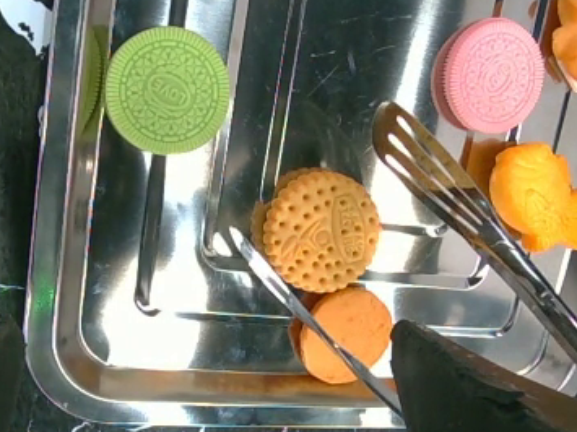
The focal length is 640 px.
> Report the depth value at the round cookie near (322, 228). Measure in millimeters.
The camera is 244 millimeters from the round cookie near (322, 228).
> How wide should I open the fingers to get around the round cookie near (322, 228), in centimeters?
Around 4.6 centimeters across.
